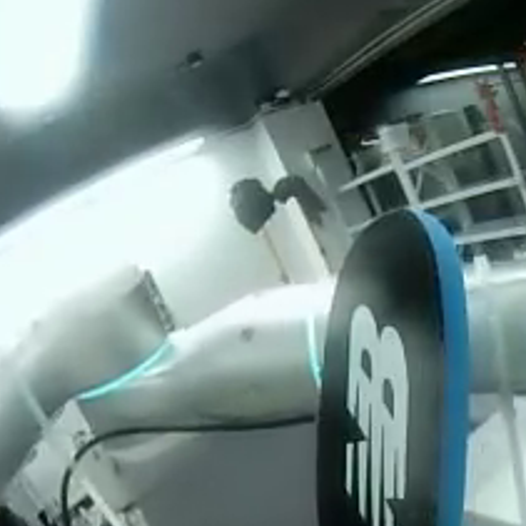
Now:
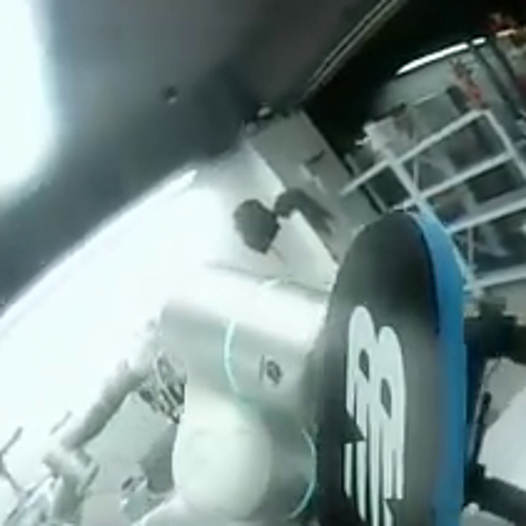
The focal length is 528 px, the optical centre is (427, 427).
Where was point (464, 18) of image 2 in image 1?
[497, 41]
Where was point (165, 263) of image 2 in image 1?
[156, 223]
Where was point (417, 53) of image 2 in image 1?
[444, 66]
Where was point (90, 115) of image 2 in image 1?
[117, 62]
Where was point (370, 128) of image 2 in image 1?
[382, 130]
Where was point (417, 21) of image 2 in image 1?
[450, 35]
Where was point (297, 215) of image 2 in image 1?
[293, 202]
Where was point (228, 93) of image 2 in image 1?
[250, 68]
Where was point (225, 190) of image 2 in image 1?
[228, 164]
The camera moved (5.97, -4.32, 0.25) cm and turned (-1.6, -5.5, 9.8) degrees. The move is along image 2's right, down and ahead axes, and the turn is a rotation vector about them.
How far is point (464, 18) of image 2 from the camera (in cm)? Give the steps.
In image 1: (497, 41)
Lens distortion: too large to triangulate
Depth by eye ≈ 357.2 cm
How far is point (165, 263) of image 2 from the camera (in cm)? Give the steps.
In image 1: (156, 223)
Lens distortion: too large to triangulate
Depth by eye ≈ 410.8 cm
